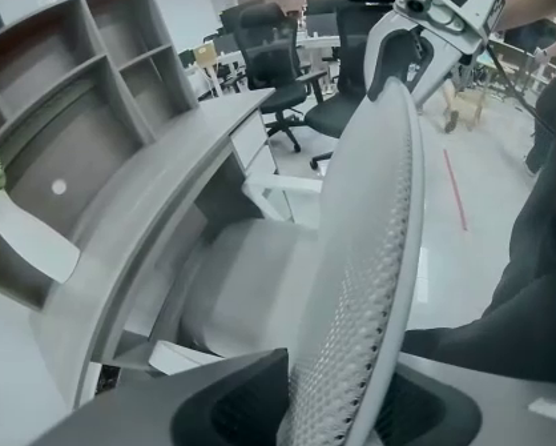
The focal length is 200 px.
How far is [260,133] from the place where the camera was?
2.522ft

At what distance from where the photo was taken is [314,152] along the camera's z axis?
167.5 centimetres

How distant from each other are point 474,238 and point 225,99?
4.810 feet

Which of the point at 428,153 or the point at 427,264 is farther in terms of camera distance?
the point at 428,153

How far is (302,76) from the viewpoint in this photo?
1121 mm

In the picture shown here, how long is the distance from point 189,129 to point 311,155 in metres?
1.183

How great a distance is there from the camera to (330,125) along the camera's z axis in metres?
1.046

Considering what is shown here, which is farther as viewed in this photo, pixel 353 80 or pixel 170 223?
pixel 353 80

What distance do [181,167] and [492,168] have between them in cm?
214.2

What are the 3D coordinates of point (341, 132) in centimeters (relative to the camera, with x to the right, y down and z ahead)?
(31.7, -49.3, 101.3)

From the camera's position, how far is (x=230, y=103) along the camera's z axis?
726 mm

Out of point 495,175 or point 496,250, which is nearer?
point 496,250

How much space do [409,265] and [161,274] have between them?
95.5 centimetres

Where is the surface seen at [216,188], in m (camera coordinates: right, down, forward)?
(-0.247, -0.140, 0.820)

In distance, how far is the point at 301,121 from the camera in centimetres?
193.8

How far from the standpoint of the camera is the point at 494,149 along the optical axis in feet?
4.139

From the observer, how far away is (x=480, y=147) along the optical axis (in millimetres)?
1312

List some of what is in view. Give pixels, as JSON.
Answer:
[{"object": "mesh backrest", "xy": [363, 249]}]
